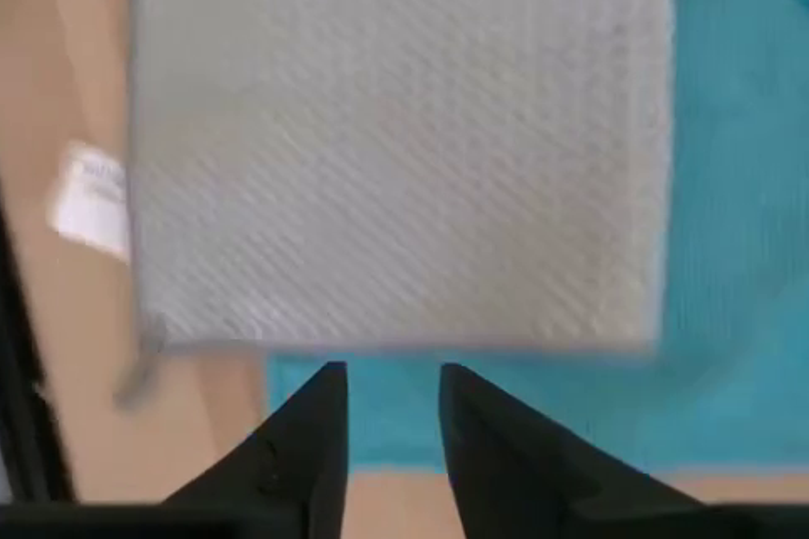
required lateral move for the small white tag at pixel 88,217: left
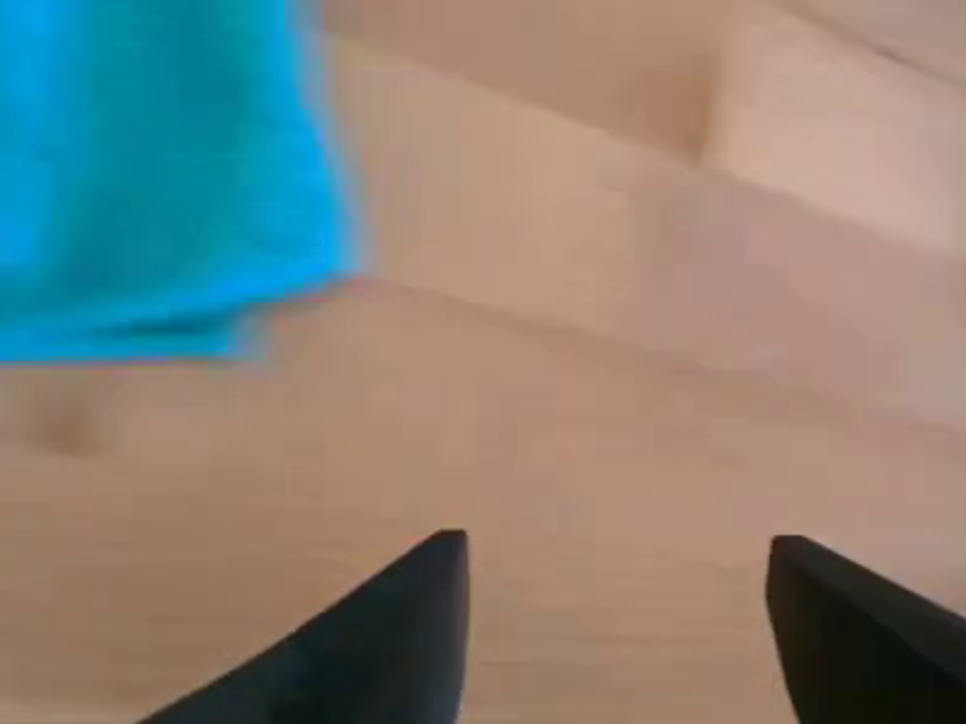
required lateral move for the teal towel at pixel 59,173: left
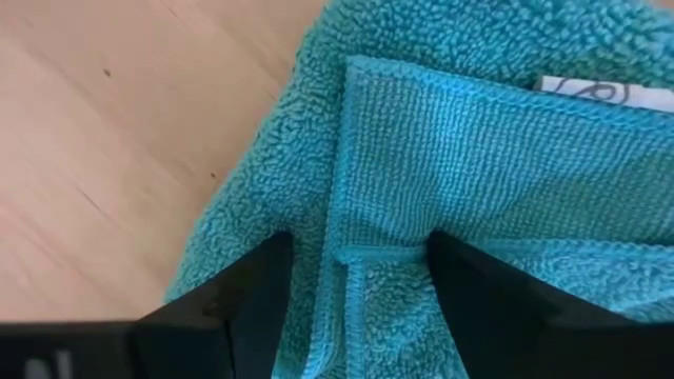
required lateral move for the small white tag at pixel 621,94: right
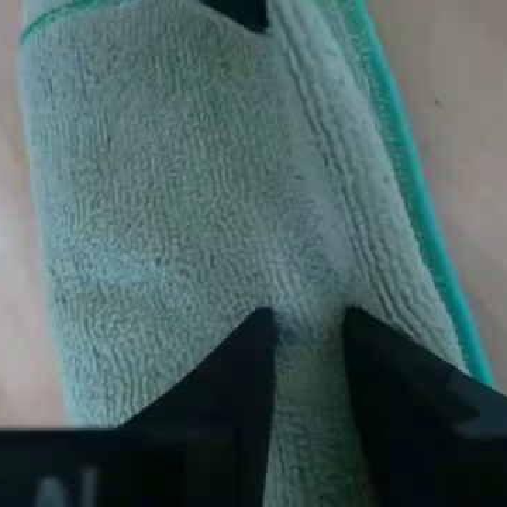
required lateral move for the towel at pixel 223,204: left
